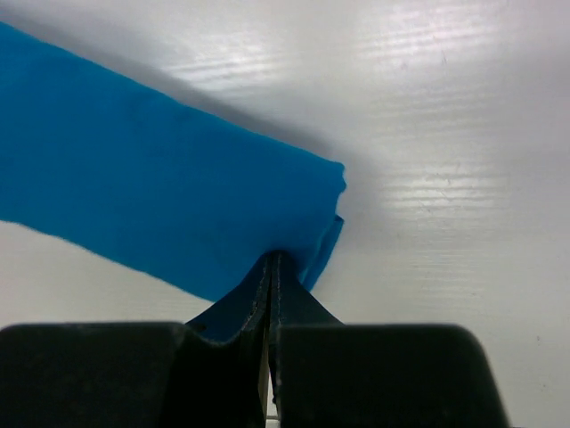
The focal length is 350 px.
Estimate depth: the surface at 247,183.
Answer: about 15.2 cm
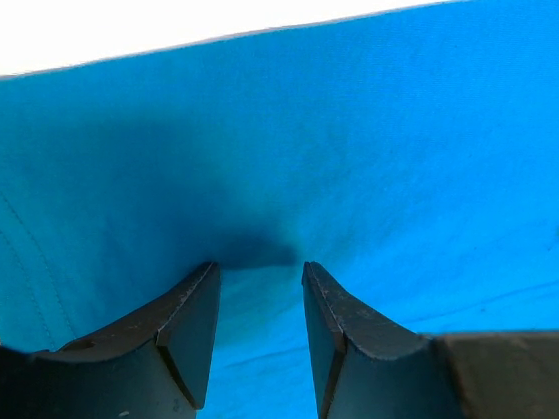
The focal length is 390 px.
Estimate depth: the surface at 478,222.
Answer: about 17.3 cm
